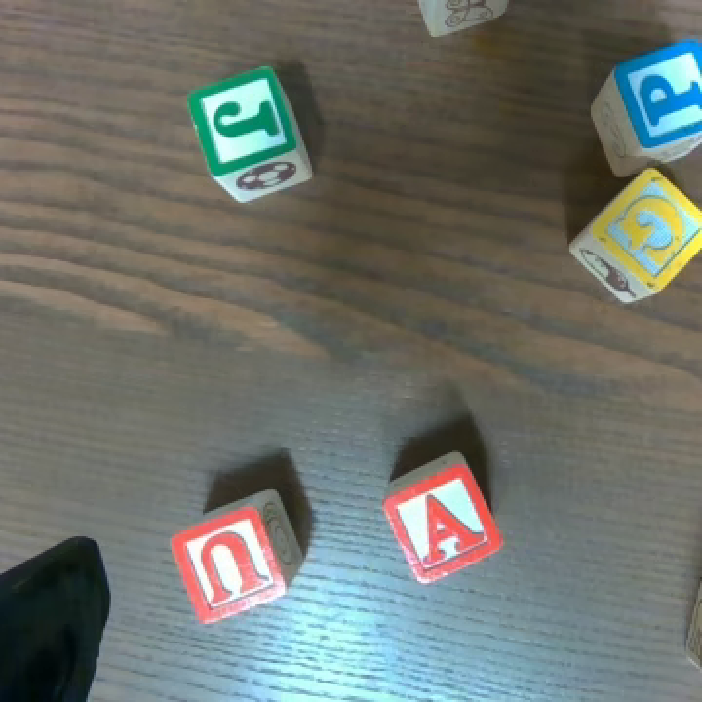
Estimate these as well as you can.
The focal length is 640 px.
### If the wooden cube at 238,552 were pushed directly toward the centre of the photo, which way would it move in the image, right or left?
Right

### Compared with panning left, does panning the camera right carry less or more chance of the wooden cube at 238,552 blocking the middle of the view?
Less

